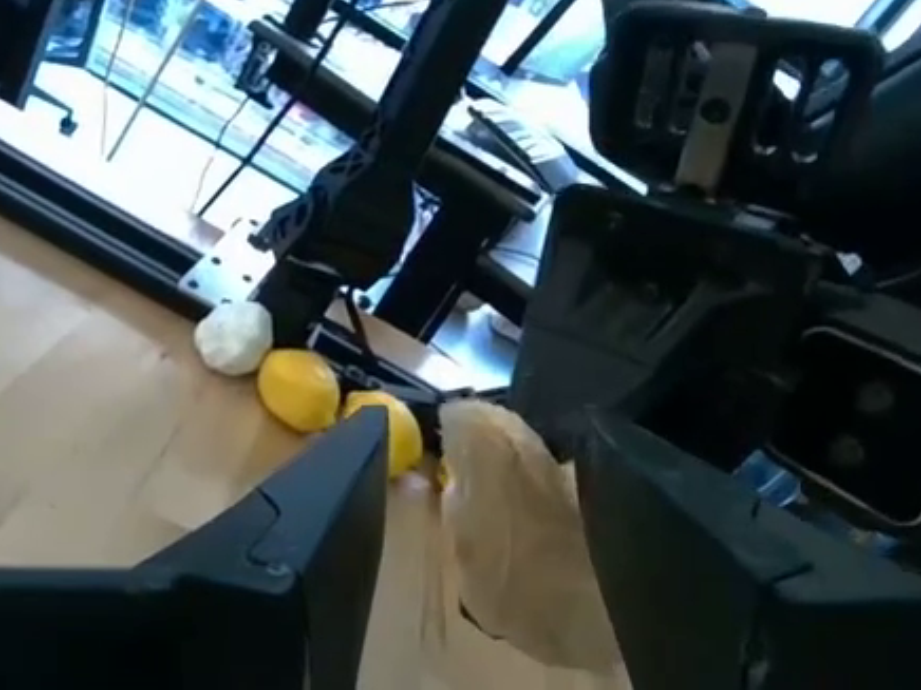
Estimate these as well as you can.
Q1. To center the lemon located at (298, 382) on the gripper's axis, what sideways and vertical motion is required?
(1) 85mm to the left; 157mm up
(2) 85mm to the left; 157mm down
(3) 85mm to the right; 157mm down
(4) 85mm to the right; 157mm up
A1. 2

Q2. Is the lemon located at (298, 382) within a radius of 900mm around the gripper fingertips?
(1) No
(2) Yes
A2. 2

